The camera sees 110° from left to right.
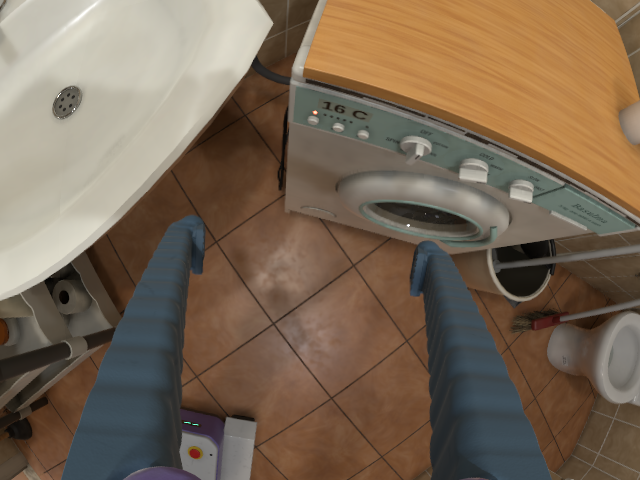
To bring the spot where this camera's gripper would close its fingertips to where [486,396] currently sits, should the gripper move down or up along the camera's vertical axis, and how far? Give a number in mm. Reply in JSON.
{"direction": "down", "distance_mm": 34}

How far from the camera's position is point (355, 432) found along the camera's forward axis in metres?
1.08

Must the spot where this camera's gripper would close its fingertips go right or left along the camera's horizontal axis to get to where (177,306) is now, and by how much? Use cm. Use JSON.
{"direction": "left", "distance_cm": 4.8}

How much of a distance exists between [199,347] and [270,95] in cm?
95.9

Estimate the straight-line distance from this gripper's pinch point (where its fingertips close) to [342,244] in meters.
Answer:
0.85

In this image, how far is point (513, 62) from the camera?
31.6cm

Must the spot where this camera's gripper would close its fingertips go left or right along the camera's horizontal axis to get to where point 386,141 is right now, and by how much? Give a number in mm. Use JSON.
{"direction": "right", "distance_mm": 94}

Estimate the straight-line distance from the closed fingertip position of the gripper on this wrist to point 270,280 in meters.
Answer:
0.83

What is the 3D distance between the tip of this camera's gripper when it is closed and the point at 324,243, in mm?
839

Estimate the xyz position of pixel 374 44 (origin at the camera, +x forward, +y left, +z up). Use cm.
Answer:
(29.2, -5.5, 19.8)

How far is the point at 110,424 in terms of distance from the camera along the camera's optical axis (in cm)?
5.3

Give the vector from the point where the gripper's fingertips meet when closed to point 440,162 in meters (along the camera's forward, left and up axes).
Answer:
(0.115, -0.171, 0.116)

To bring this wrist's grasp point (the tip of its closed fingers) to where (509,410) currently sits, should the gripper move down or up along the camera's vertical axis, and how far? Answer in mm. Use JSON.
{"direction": "down", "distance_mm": 36}

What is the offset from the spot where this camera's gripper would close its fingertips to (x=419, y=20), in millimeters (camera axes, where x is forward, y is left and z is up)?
(2, -122, 258)

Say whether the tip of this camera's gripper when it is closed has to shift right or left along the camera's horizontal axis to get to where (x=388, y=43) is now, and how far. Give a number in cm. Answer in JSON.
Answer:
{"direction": "right", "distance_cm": 8.0}

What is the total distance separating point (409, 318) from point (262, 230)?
609mm

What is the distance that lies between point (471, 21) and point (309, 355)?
1.05 meters

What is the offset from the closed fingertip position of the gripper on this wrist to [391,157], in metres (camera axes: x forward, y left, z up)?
(0.174, -0.116, 0.135)

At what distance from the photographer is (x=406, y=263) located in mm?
1168

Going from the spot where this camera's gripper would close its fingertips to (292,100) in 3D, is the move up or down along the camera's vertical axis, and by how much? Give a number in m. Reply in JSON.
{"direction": "up", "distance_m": 0.173}
